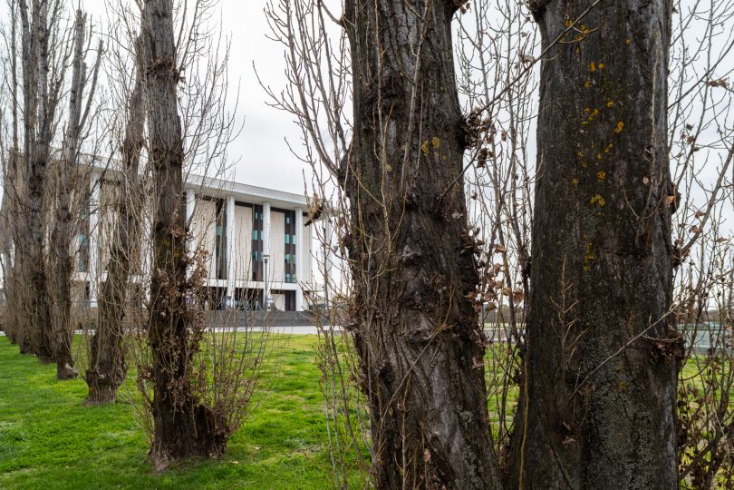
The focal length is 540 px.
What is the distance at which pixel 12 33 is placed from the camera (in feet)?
55.9

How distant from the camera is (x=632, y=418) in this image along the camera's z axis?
2469mm

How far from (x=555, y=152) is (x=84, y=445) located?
23.4ft

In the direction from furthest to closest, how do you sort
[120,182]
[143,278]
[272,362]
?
[272,362], [120,182], [143,278]

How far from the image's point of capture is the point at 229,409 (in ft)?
21.2

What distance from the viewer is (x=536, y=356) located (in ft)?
9.07

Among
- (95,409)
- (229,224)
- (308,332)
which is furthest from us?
(229,224)

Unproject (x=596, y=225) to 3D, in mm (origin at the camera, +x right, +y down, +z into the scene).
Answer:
(1104, -94, 2598)

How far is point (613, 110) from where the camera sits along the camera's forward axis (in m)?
2.60

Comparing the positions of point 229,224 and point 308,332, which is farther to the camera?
point 229,224

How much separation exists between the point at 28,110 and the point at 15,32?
4364 mm

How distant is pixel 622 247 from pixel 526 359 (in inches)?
29.4

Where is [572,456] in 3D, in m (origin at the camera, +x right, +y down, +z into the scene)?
(0.97, 1.00, 2.56)

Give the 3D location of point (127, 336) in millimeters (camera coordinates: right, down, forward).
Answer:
(-2900, 1102, 6543)

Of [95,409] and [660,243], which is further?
[95,409]

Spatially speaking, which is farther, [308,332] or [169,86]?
[308,332]

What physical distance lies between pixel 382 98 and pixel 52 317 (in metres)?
13.4

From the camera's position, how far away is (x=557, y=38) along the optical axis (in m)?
2.27

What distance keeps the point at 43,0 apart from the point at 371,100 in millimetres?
14955

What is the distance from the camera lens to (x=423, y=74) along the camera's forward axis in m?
2.69

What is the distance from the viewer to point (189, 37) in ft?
22.0

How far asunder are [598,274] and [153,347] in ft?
16.2

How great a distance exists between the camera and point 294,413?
841 centimetres
